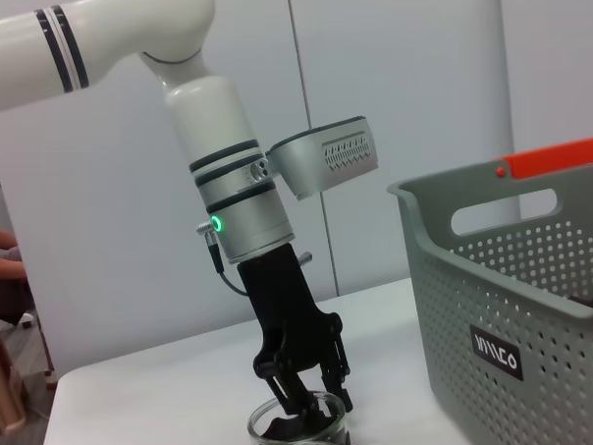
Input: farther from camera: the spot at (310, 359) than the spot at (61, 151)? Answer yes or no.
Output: No.
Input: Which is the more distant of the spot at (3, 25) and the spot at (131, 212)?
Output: The spot at (131, 212).
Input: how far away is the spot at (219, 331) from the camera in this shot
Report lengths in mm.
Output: Approx. 786 mm.
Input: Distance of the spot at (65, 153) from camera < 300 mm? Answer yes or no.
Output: No.
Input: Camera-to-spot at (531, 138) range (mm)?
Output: Approx. 819 mm.
